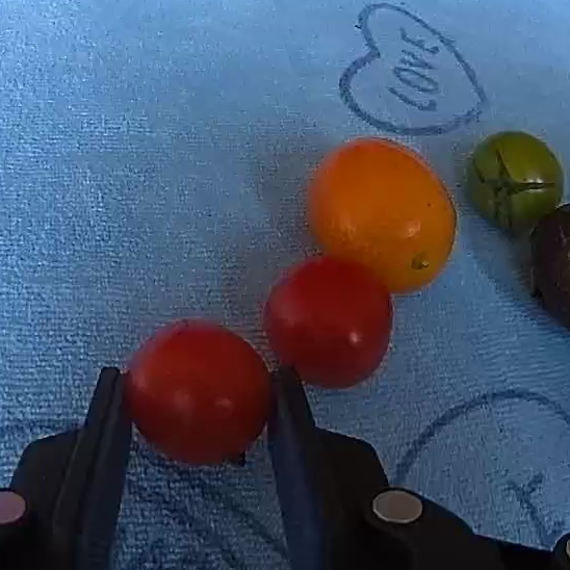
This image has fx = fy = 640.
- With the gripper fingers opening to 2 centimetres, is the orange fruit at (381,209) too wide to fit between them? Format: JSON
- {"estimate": true}
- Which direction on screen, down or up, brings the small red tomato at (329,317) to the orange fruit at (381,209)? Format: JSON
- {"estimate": "up"}
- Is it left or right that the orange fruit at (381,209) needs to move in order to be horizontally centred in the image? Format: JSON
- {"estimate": "left"}
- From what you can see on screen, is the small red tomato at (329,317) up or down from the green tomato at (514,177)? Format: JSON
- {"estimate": "down"}
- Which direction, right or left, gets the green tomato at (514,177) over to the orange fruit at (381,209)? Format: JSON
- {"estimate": "left"}
